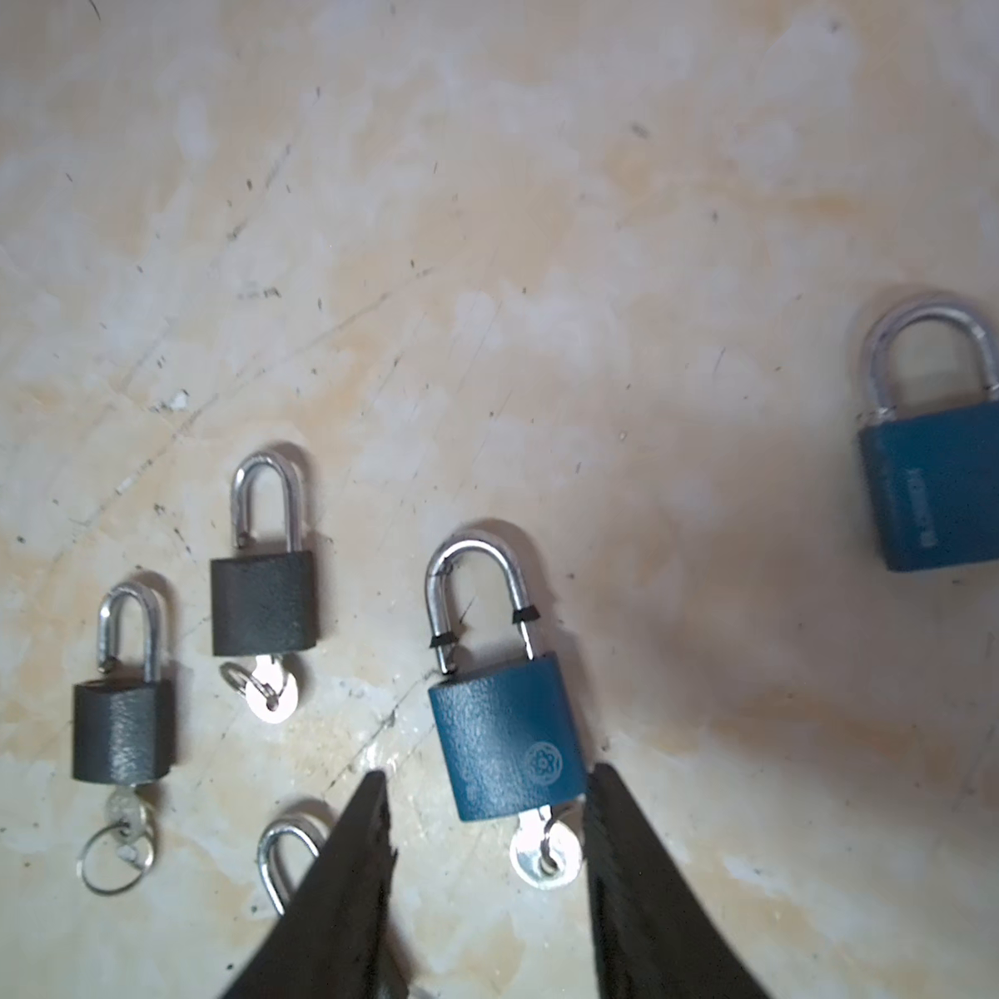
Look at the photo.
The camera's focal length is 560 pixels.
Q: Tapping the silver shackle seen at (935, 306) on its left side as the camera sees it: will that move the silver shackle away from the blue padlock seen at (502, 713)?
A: Yes
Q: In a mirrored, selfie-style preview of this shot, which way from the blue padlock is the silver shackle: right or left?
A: Left
